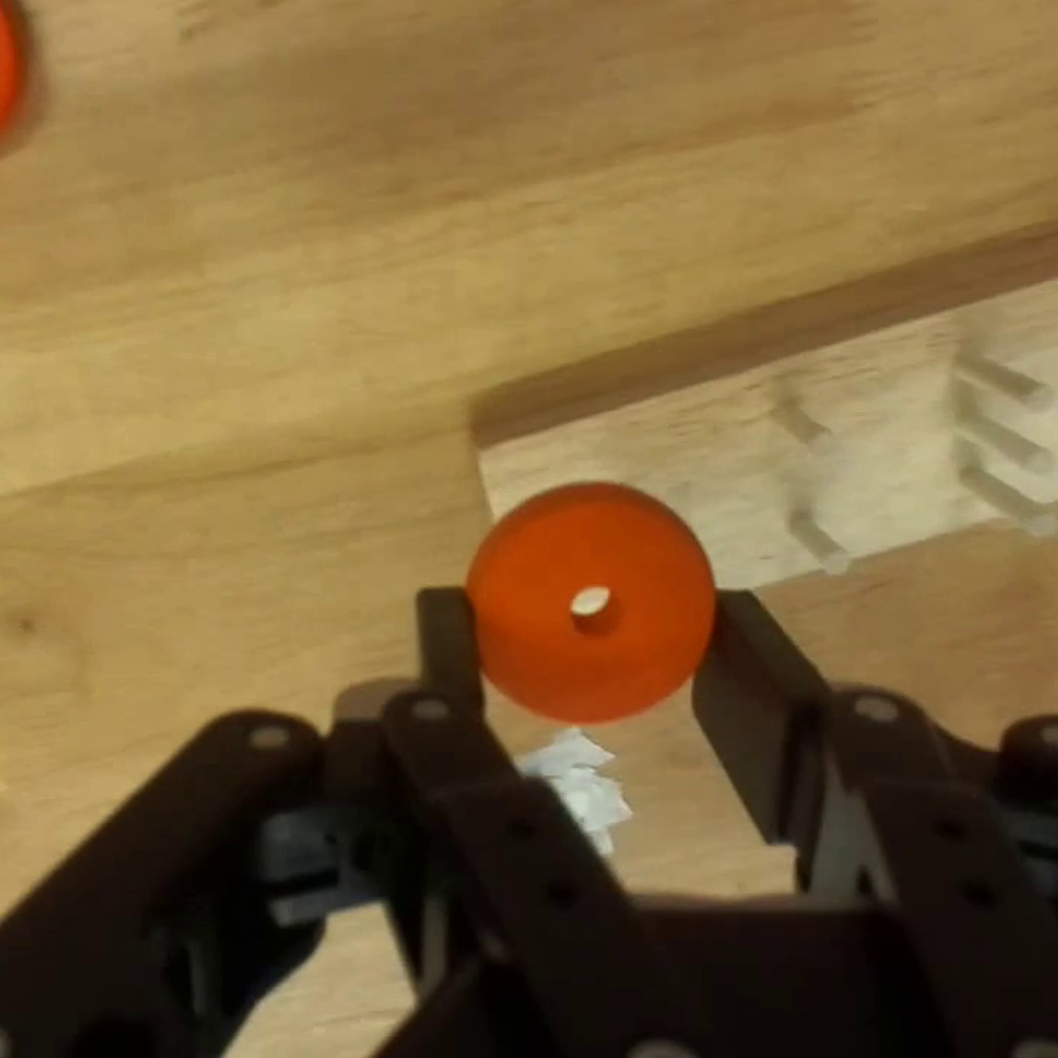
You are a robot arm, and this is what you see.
1. How far is the red-orange disk at (590, 570) from me, looking through this camera? (in inches) Leave out the unit.
6.0
2. The red-orange disk at (590, 570) — how wide is it in reality? (in inches) Leave out the unit.
1.3
